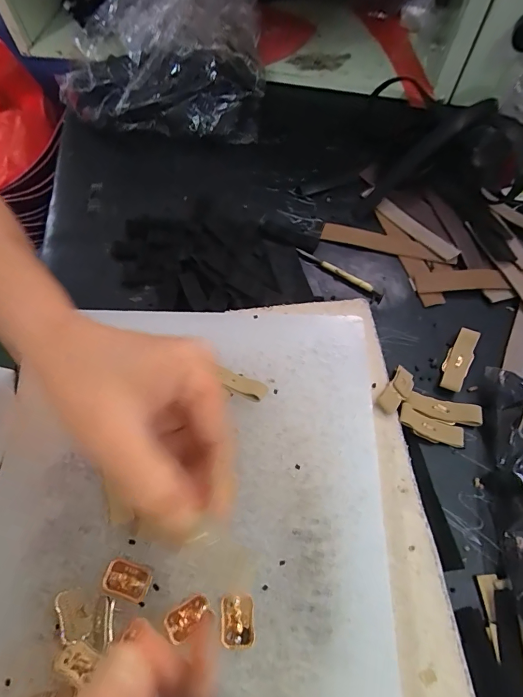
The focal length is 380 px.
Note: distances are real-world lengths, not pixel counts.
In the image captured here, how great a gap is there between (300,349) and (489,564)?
201mm

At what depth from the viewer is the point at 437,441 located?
307 mm

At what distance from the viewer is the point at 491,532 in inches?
11.13

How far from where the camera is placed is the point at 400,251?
1.301 ft

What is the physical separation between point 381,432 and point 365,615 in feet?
0.393

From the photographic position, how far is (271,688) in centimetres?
19.6

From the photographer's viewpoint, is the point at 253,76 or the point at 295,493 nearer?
the point at 295,493

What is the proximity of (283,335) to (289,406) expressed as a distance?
5.8cm

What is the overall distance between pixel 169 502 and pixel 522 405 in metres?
0.274

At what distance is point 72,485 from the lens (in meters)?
0.245

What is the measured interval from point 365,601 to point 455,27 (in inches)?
24.63

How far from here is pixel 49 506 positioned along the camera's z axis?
238mm

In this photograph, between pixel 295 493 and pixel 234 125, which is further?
pixel 234 125

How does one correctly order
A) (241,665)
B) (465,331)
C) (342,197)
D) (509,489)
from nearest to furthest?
(241,665) < (509,489) < (465,331) < (342,197)

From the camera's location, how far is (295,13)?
56.2cm

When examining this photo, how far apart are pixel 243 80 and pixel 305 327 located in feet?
1.129

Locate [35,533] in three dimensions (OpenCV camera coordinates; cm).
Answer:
(-14.5, 11.9, 23.0)

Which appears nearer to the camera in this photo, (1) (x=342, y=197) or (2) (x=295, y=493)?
(2) (x=295, y=493)

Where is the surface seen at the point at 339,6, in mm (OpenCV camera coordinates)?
(114, -506, 619)

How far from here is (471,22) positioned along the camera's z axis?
0.489m

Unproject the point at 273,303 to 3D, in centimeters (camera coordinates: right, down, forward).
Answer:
(1.0, -3.8, 34.2)

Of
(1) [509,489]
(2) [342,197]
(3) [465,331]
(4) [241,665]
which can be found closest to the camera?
(4) [241,665]

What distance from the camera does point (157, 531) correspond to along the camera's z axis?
152mm
